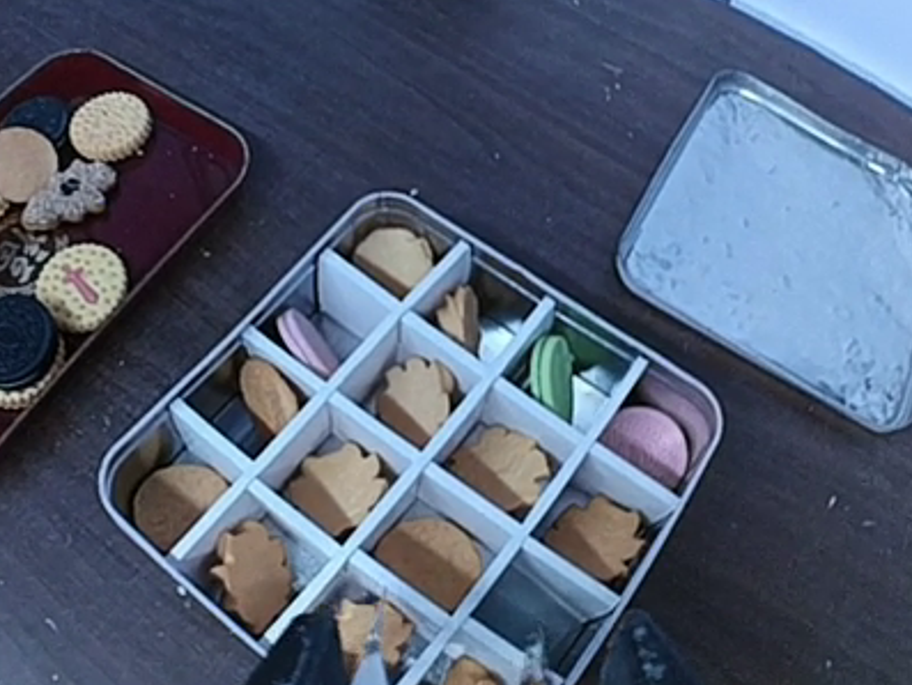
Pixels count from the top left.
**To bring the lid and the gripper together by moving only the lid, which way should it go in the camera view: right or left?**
left

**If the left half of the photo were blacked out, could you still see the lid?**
yes

